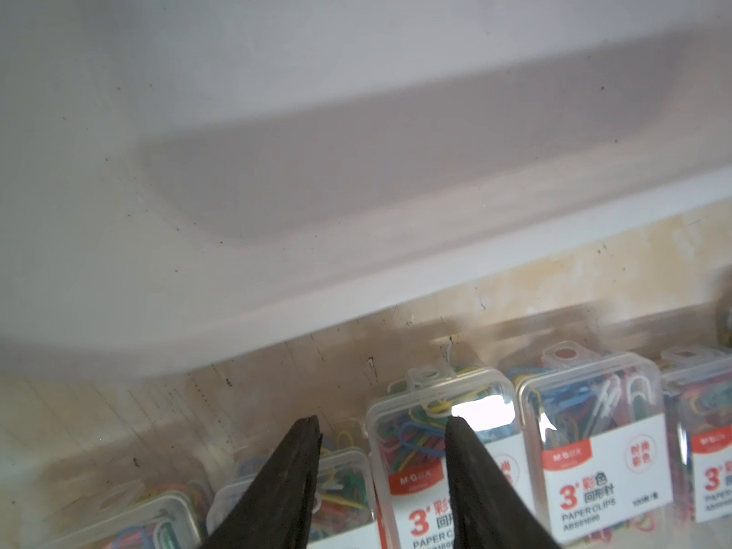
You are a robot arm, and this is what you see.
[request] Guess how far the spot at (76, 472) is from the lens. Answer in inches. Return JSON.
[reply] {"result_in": 4.3}
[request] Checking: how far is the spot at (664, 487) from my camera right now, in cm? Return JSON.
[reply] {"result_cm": 10.5}
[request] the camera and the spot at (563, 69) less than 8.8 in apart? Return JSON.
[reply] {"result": true}
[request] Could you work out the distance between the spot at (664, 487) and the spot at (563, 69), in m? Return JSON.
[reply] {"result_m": 0.142}
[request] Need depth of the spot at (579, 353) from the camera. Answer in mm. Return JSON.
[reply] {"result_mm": 119}
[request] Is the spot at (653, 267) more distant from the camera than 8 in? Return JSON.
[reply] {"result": false}
